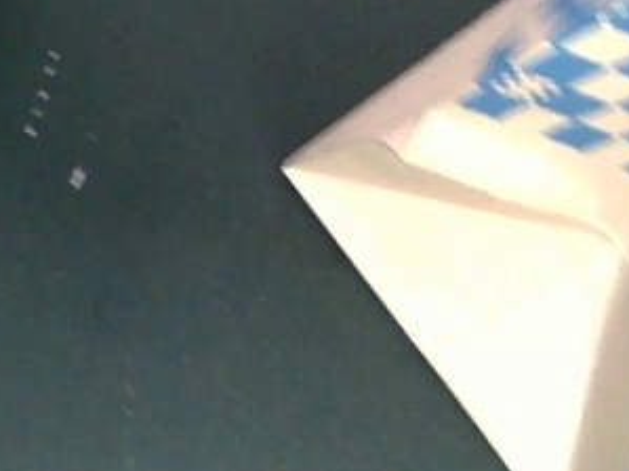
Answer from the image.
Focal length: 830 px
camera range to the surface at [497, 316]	25.8 centimeters
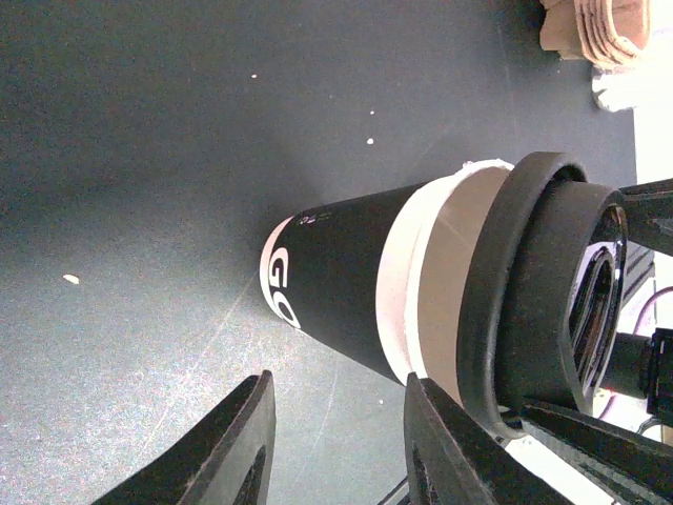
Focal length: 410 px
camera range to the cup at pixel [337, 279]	14.5 centimeters
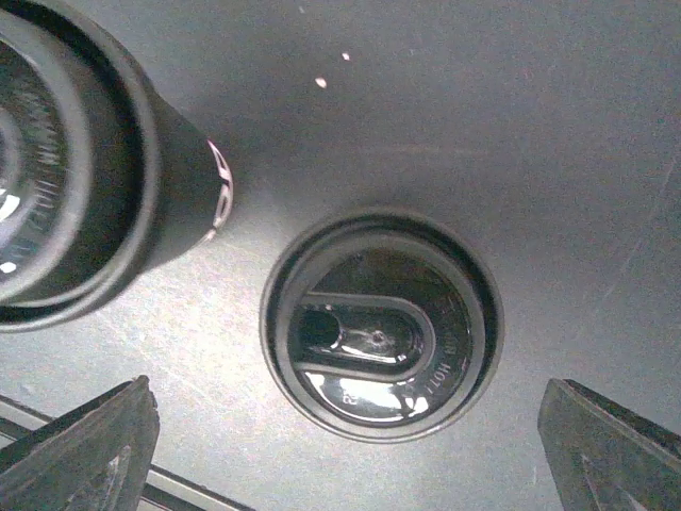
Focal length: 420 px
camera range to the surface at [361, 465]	22.4 centimeters
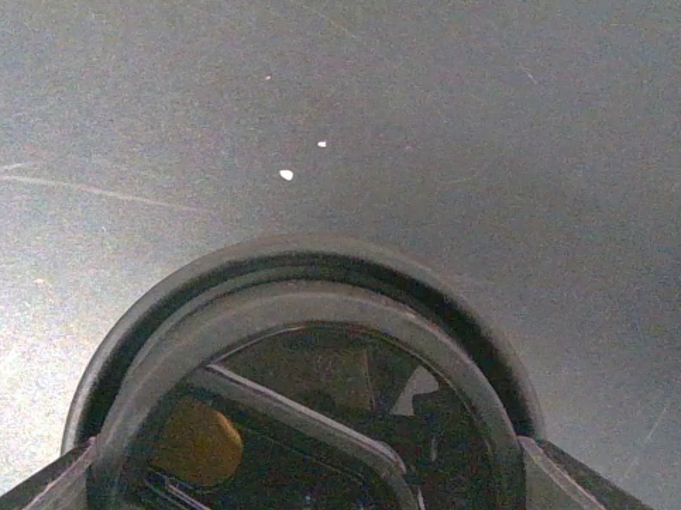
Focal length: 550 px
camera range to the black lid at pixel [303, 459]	8.8 centimeters
